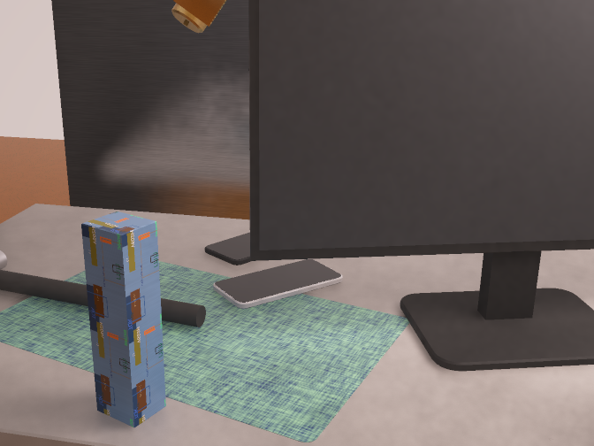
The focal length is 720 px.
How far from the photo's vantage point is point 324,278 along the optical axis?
92.8 cm

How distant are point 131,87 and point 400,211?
70.1 cm

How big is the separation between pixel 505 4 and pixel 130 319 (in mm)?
455

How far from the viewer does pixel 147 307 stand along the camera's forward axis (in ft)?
2.015

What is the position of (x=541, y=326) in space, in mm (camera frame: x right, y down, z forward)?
(270, 115, 809)

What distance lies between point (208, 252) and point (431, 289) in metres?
0.315

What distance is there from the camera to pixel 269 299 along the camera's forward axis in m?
0.873

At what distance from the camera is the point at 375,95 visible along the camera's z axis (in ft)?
2.331

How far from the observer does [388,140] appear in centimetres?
72.7

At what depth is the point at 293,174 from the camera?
726 mm

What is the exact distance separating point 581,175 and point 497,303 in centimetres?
16.5

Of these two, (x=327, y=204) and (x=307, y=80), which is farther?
(x=327, y=204)

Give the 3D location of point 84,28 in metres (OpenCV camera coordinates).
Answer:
(-0.374, -0.342, 1.262)

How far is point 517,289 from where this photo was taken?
0.815 metres

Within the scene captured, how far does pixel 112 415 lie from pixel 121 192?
76.2 centimetres

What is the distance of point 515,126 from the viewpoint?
0.741 meters

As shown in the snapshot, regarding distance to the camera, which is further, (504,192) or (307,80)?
(504,192)

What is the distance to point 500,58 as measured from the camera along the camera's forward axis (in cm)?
71.6

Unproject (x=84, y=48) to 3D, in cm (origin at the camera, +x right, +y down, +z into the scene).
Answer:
(-37.8, -31.0, 127.3)

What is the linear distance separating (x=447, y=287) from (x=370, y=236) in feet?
0.714
